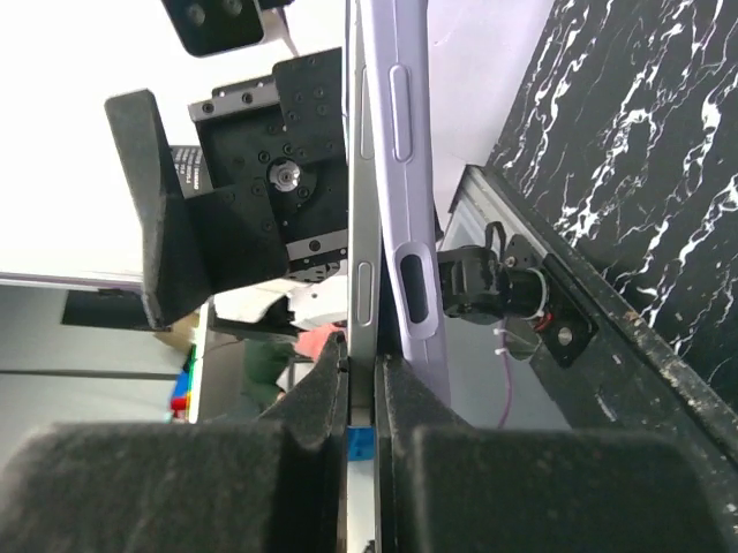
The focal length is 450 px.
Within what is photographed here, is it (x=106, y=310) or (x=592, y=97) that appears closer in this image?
(x=592, y=97)

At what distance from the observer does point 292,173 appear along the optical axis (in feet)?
0.768

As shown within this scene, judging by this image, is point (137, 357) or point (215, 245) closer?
point (215, 245)

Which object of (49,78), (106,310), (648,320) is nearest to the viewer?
(648,320)

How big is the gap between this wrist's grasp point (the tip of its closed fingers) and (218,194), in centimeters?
12.1

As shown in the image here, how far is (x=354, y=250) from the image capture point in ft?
0.351

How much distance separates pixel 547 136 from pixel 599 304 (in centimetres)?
24.1

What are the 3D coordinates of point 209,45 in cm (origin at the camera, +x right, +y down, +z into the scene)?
(-8.0, -11.7, 22.3)

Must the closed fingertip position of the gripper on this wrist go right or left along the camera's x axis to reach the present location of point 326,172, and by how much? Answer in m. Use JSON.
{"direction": "left", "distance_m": 0.020}

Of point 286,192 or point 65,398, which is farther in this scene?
point 65,398

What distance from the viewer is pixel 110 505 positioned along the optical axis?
0.100 ft

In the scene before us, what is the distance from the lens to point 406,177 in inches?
3.67

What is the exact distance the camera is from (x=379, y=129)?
0.298ft

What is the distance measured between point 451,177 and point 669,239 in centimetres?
43.7

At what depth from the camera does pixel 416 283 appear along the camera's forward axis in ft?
0.331

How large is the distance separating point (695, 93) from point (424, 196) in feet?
1.423

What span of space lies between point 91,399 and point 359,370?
3.375 m

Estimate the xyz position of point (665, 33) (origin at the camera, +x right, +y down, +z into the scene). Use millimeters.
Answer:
(285, -238, 429)

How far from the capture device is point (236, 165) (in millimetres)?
234

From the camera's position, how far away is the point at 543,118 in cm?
60.0

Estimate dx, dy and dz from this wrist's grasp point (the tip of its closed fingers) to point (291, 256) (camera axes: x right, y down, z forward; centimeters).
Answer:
(-3.9, -3.2, 8.3)

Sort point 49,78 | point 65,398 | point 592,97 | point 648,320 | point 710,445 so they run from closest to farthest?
point 710,445
point 648,320
point 592,97
point 49,78
point 65,398

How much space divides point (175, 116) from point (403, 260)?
26.50 inches

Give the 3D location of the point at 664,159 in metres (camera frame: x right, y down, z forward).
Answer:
(0.276, -0.114, 0.419)

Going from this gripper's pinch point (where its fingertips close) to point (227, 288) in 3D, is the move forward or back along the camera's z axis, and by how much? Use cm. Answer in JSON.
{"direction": "forward", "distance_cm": 7.8}

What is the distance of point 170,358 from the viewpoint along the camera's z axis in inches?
124.93

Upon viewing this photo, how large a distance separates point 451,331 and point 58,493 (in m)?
0.793
